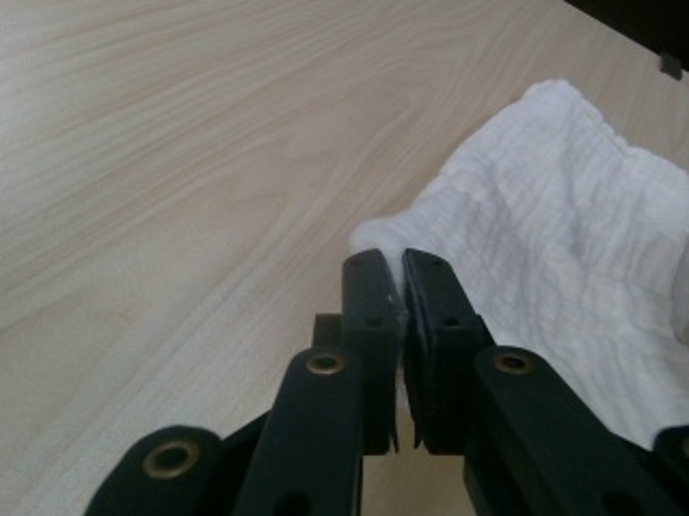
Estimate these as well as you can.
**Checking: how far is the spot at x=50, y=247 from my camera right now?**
~16.0 centimeters

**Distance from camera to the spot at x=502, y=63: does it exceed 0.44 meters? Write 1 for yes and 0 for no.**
0

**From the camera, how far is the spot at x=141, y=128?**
~20.4 centimeters

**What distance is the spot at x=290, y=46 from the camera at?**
~27.6 centimeters

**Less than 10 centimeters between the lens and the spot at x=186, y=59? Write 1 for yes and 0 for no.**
0

